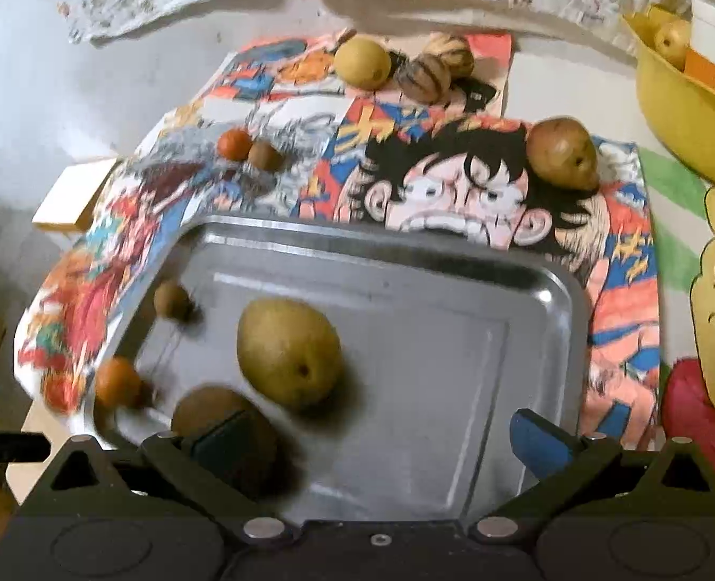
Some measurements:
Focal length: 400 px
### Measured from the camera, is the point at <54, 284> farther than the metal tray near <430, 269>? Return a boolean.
true

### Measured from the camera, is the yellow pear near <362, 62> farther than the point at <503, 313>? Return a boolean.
true

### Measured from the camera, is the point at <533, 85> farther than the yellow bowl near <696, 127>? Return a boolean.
true

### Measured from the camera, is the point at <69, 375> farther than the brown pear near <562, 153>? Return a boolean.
true

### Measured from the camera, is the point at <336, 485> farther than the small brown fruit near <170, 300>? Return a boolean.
false

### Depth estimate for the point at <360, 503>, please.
~0.182 m

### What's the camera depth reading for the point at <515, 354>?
~0.207 m

